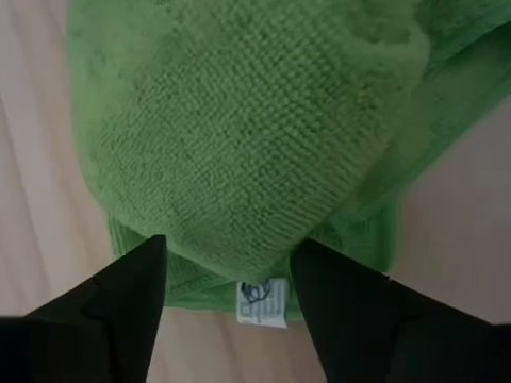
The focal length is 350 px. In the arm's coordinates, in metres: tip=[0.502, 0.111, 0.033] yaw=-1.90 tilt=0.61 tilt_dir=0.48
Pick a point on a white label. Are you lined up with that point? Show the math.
White label: pixel (263, 301)
Going straight down, the gripper lands at: (237, 254)
Gap right in the image ≈ 0.003 m
Gap up in the image ≈ -0.018 m
Image right, in the arm's axes = (cos(yaw), sin(yaw)) = (cos(-1.90), sin(-1.90)) = (-0.323, -0.946)
Image up, in the arm's axes = (-sin(yaw), cos(yaw)) = (0.946, -0.323)
Move = gap right * image right + gap up * image up = 0.003 * (-0.323, -0.946) + (-0.018) * (0.946, -0.323) = (-0.018, 0.003) m
Target = tip + move = (0.502, 0.111) + (-0.018, 0.003) = (0.484, 0.114) m
Length of the move = sqrt((-0.018)^2 + 0.003^2) = 0.018 m
Lined up (within 0.02 m)? 0.018 < 0.02, so yes
